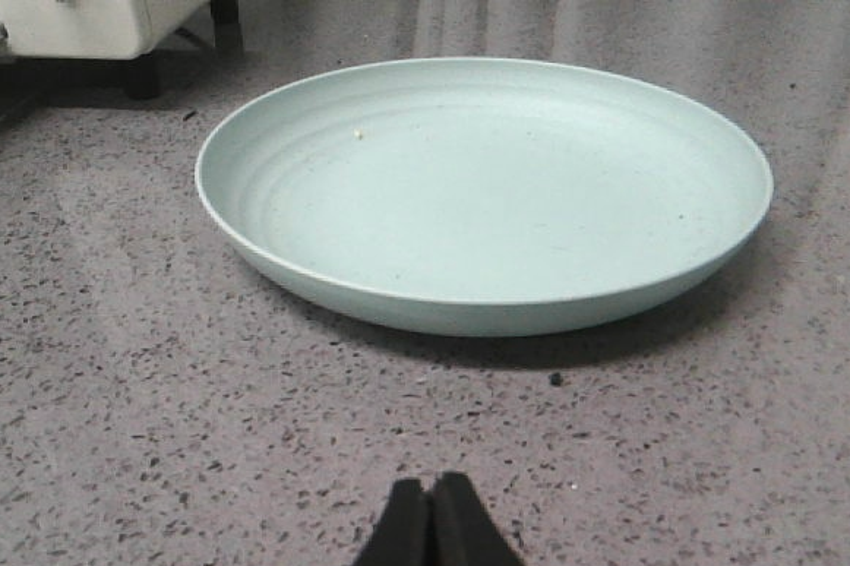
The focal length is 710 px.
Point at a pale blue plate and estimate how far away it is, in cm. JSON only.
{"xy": [438, 196], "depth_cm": 28.0}
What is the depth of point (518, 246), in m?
0.25
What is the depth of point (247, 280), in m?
0.24
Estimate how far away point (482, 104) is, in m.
0.34
